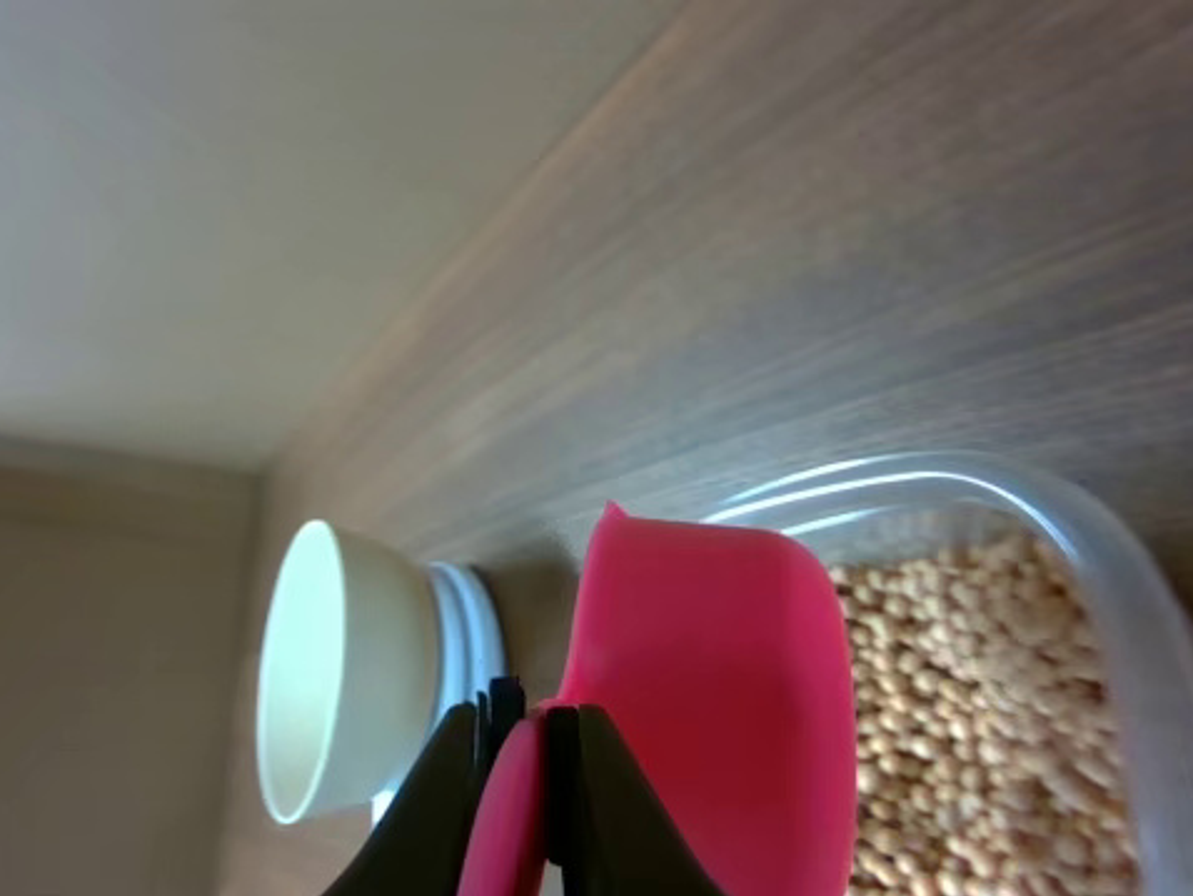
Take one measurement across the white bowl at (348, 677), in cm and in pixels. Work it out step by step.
True size ≈ 13.9 cm
Edge pixels: (348, 532), (348, 804)
Apparent size = 804 − 532 = 272 px
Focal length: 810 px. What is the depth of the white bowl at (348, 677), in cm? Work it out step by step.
Depth = focal length × true size ÷ apparent size = 810 × 13.9 ÷ 272 = 41.4 cm
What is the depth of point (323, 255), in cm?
64.2
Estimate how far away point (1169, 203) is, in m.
0.204
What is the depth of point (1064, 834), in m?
0.171
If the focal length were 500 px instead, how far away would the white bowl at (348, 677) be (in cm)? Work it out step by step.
Depth = focal length × true size ÷ apparent size = 500 × 13.9 ÷ 272 = 25.6 cm
